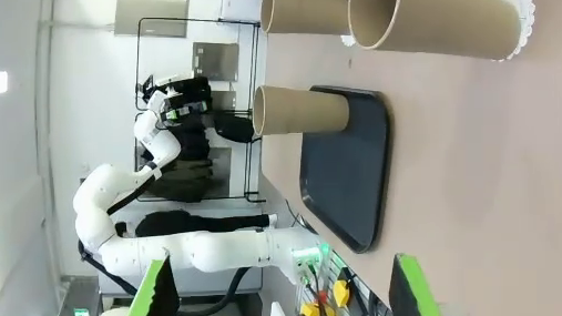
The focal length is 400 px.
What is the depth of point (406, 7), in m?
0.28
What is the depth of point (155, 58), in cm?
412.7
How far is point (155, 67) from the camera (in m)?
4.16
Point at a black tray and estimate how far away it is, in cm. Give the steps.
Pixel: (345, 163)
Edges: (336, 234), (353, 90)
Size in the image = √((353 - 336)² + (234 - 90)²) = 145 px
Real size ≈ 26.5 cm
Depth = focal length × real size / size in the image = 400 × 26.5 / 145 = 73.1 cm
